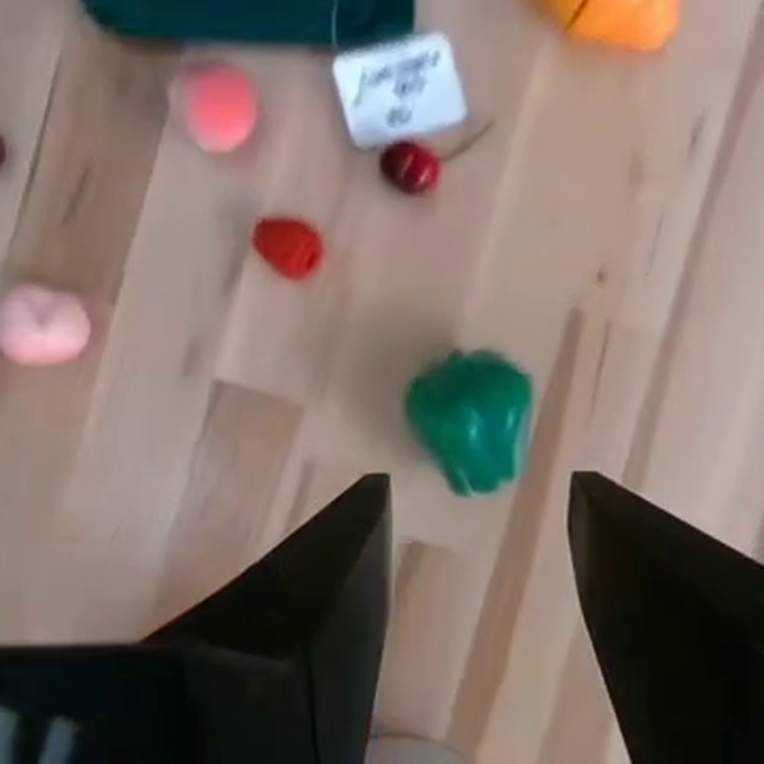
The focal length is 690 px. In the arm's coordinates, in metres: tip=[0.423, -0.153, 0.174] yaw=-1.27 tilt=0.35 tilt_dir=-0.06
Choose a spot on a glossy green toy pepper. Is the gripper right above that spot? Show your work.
Glossy green toy pepper: at (470, 395)
Going straight down, the gripper lands at: (396, 413)
Offset right in the image ≈ 0.023 m
Offset up in the image ≈ 0.010 m
Image right, in the arm's axes = (cos(yaw), sin(yaw)) = (cos(-1.27), sin(-1.27)) = (0.296, -0.955)
Image up, in the arm's axes = (-sin(yaw), cos(yaw)) = (0.955, 0.296)
Move = offset right · image right + offset up · image up = 0.023 · (0.296, -0.955) + 0.010 · (0.955, 0.296) = (0.016, -0.019) m
Target = tip + move = (0.423, -0.153) + (0.016, -0.019) = (0.439, -0.172) m
Length of the move = √(0.016² + (-0.019)²) = 0.025 m
Lined up (within 0.02 m)? 0.025 ≥ 0.02, so no
